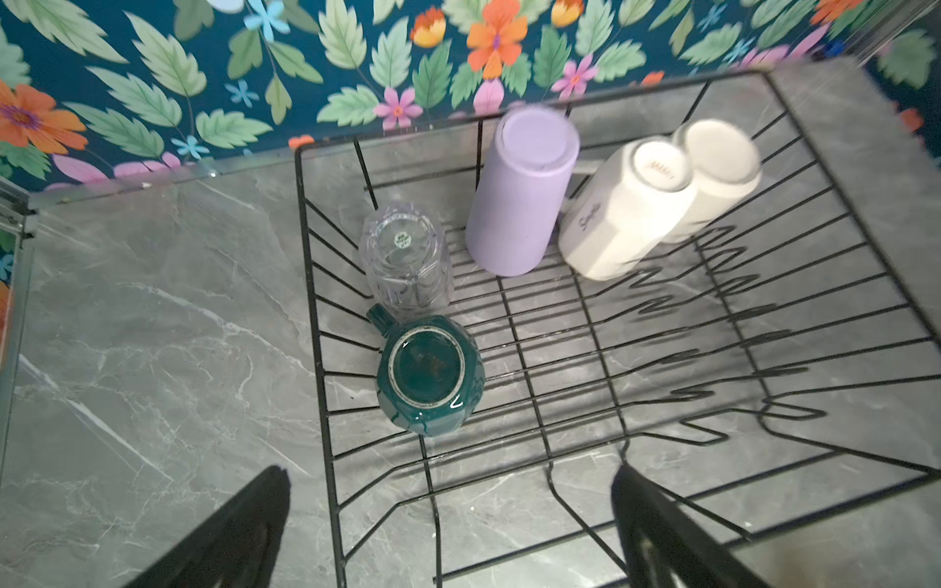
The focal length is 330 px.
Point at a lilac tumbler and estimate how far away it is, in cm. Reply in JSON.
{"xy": [534, 148], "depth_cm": 22.4}
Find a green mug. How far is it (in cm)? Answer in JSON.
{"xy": [429, 378], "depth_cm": 19.0}
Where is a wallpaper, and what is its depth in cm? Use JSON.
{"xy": [138, 86], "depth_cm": 31.8}
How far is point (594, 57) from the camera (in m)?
0.42
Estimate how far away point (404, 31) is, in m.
0.34
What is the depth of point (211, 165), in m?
0.40
